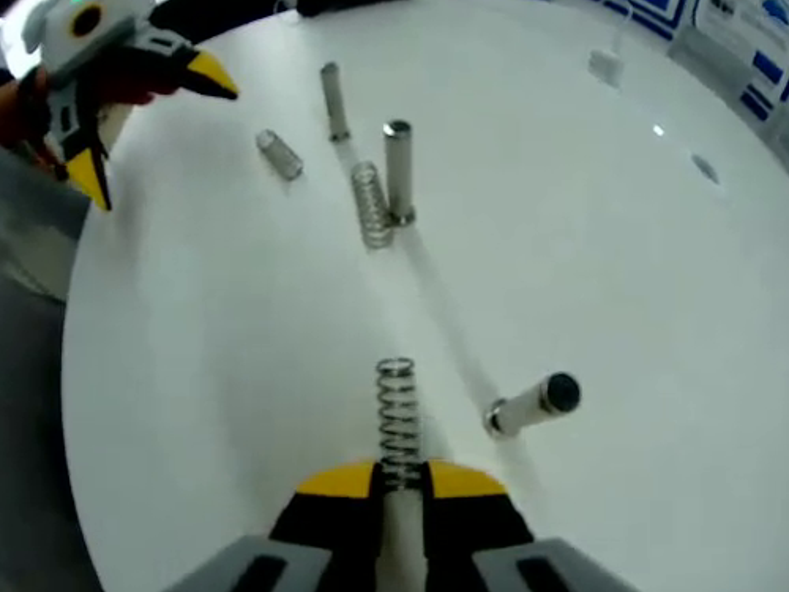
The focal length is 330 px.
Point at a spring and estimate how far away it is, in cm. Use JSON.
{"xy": [400, 428], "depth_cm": 12.5}
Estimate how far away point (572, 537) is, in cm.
10.2
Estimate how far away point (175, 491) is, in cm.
11.0
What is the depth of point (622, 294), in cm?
15.2
